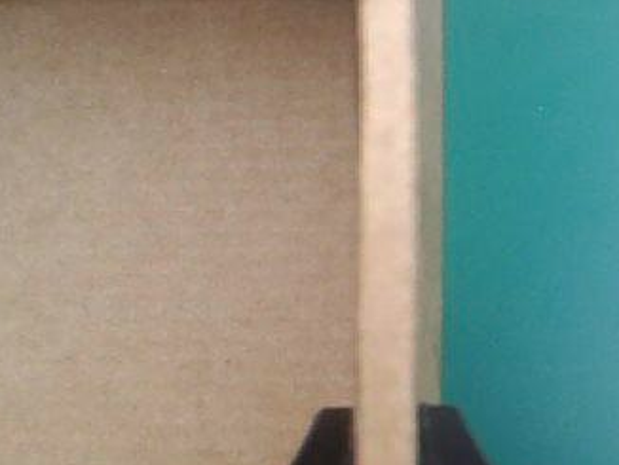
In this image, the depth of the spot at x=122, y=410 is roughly 170 mm.
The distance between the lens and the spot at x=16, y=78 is 178 mm.
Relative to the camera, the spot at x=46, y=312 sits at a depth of 174 mm.
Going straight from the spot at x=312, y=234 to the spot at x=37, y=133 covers 54 mm.
